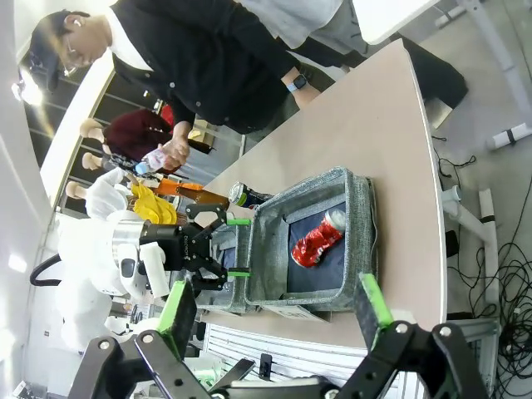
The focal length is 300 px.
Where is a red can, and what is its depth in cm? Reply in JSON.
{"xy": [309, 248], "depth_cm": 55.3}
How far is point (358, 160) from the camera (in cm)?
56.1
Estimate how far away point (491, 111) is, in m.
0.998
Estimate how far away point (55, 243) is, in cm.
479.1
